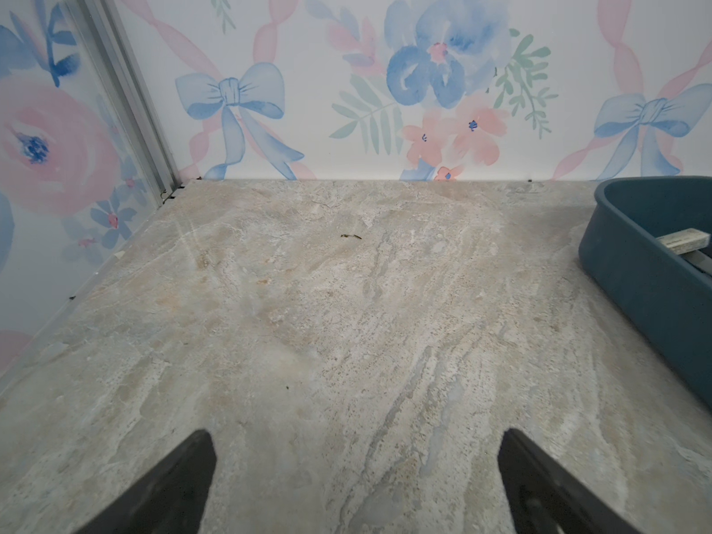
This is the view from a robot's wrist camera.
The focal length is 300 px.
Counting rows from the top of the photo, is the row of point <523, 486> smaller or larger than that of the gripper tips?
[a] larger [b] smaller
a
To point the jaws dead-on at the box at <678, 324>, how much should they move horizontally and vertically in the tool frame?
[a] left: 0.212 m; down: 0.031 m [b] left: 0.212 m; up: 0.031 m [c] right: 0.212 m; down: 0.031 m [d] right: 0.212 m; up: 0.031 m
c
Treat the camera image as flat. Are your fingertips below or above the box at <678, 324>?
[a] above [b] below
b
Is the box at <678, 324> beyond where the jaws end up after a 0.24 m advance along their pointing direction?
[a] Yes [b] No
b
